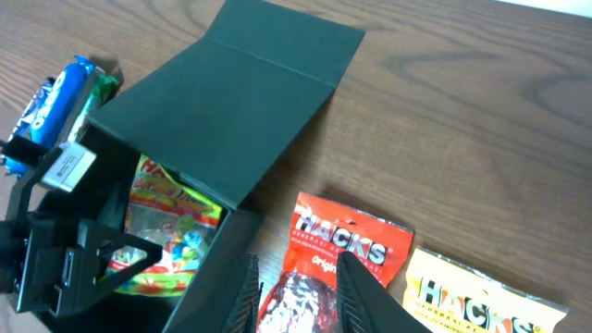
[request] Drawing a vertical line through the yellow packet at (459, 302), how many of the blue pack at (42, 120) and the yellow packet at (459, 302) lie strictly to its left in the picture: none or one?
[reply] one
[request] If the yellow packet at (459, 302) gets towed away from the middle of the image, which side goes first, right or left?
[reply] right
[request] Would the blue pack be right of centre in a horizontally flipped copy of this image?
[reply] yes
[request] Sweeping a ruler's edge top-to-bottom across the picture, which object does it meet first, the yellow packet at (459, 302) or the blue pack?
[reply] the blue pack
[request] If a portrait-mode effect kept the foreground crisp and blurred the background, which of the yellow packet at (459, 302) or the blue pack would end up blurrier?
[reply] the blue pack
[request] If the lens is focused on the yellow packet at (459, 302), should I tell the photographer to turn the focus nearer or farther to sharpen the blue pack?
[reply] farther
